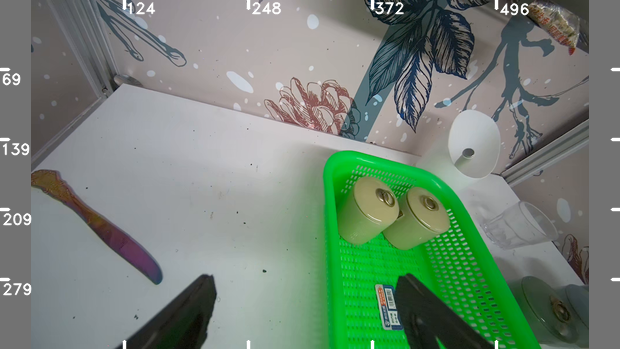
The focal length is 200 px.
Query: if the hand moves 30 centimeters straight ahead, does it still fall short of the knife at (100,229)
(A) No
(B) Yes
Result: A
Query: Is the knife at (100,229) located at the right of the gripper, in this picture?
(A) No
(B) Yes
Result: A
